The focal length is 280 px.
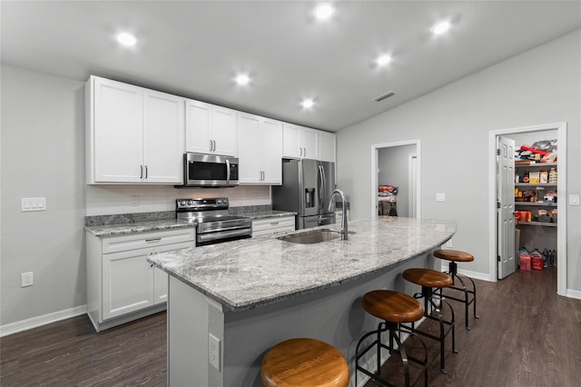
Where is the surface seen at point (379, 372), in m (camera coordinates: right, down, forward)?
(0.61, 1.22, 1.90)

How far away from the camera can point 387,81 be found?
12.5ft

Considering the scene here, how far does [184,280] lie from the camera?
121 centimetres

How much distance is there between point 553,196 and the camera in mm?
4547

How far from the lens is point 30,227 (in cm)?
262

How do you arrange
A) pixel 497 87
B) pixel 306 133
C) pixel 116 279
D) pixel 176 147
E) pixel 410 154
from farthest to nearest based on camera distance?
pixel 410 154 > pixel 306 133 > pixel 497 87 > pixel 176 147 > pixel 116 279

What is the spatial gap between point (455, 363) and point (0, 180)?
13.4 ft

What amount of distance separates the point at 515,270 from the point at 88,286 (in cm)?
590

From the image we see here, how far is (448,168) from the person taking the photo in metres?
4.26

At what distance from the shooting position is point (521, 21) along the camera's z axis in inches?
117

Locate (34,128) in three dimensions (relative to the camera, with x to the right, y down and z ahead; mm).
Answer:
(-2444, -619, 2643)

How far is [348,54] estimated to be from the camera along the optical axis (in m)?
3.03

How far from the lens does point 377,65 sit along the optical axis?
132 inches

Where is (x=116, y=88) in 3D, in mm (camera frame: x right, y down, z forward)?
(-1748, -1054, 2787)

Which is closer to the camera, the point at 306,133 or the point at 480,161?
the point at 480,161

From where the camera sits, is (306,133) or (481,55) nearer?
(481,55)

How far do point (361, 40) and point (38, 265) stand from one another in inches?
152

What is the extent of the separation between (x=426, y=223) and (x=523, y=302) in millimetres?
1484

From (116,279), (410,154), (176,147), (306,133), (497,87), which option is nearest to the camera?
(116,279)

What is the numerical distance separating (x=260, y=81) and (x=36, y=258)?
2948 millimetres

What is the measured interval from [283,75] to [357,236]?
2130 mm

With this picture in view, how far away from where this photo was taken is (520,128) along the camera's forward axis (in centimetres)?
367

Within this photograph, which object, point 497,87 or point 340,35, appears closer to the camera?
point 340,35
